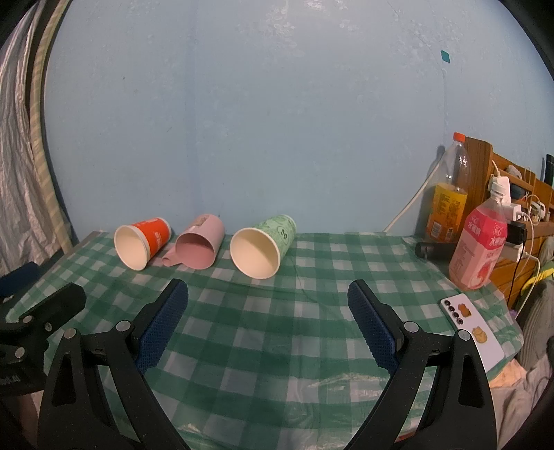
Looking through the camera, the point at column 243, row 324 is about 26 centimetres away.
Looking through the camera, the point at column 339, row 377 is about 18 centimetres away.
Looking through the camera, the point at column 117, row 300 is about 27 centimetres away.
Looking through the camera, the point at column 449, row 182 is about 37 centimetres away.
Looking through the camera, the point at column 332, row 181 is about 41 centimetres away.
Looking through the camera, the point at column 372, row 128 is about 36 centimetres away.
